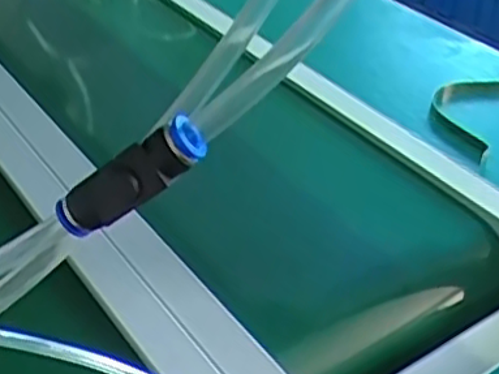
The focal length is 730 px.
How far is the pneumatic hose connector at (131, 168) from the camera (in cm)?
21.0
